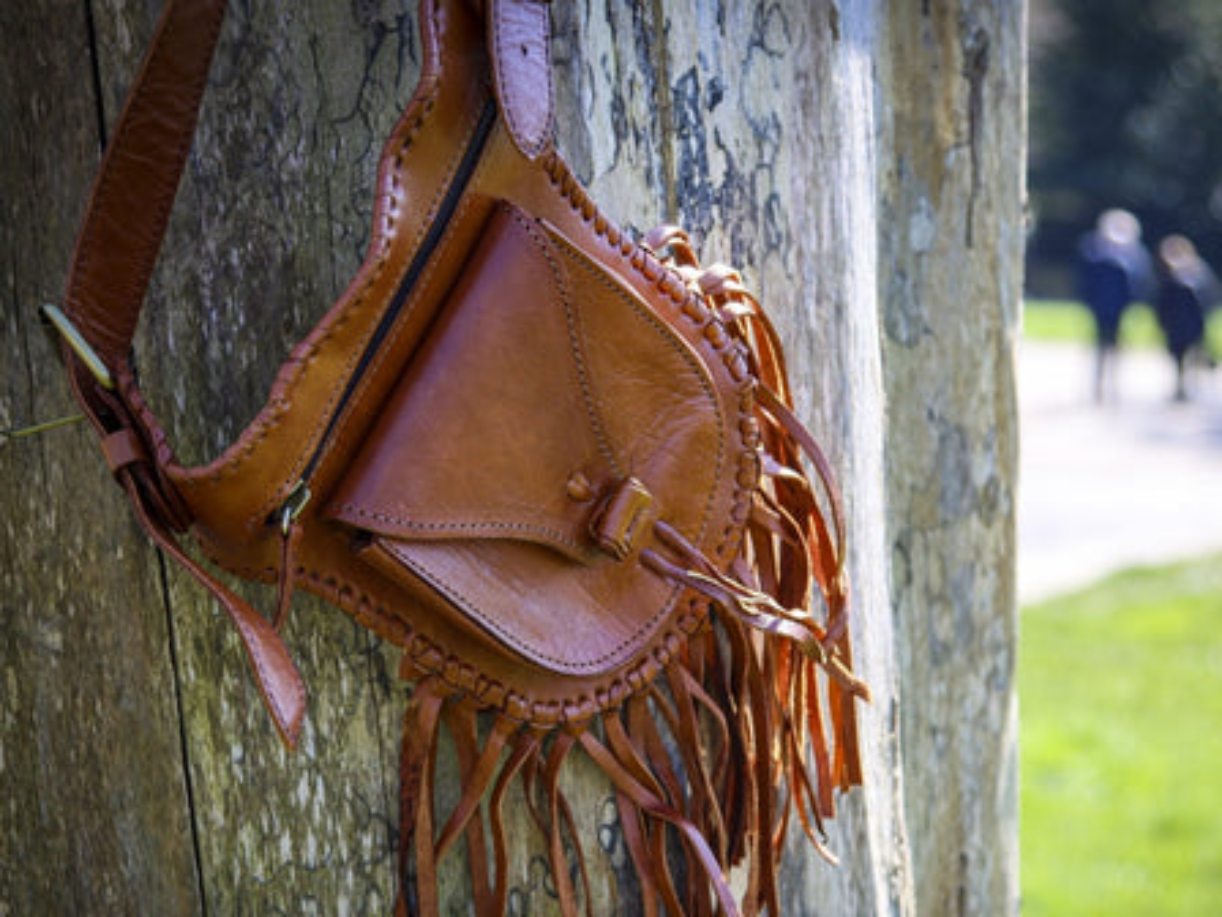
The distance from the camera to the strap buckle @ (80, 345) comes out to 72.3cm.
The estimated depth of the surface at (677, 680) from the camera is 80.7cm.
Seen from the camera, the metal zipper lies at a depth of 72.2cm.
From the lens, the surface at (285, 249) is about 74.5cm away.
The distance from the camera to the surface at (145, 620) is 76.8cm.
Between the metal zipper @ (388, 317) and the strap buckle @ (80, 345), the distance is 10.2cm.
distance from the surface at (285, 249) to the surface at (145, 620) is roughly 14.0cm
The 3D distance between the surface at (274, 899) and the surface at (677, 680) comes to 16.4cm.
